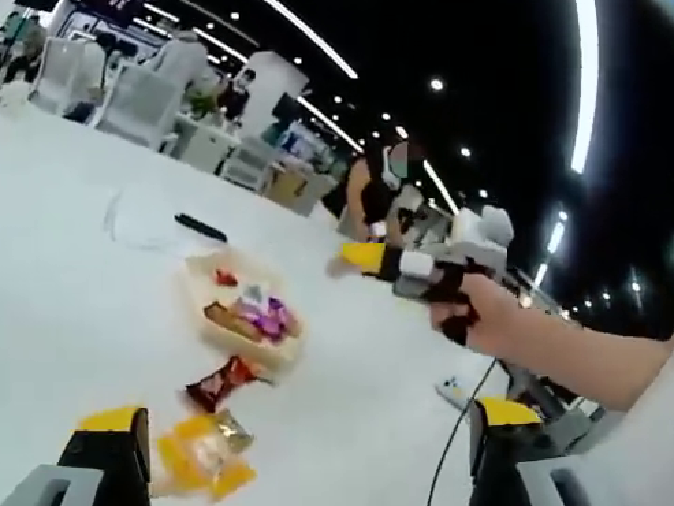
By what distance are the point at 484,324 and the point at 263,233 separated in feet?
2.084

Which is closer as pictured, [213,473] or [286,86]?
[213,473]

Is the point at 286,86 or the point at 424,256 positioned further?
the point at 286,86

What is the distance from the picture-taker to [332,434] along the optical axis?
295 millimetres

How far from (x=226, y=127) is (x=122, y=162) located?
313.3 cm

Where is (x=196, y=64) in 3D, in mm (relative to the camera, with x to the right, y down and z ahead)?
(-943, -1365, 1565)

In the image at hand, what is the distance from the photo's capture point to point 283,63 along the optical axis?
15.507 feet

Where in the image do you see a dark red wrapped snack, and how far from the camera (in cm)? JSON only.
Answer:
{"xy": [220, 380], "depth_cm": 24.8}

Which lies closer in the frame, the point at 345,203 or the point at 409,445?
the point at 409,445

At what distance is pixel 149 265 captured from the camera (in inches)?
13.14

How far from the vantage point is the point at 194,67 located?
1565 millimetres

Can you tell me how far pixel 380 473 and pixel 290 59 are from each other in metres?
6.125

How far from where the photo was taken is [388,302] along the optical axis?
3.249 feet

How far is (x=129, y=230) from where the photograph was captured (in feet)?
1.191

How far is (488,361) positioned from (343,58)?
13.312 feet

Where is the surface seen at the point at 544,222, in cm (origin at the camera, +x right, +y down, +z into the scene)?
(372.1, -60.5, 418.2)

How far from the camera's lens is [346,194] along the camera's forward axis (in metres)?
1.622

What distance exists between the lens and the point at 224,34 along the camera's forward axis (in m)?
4.254
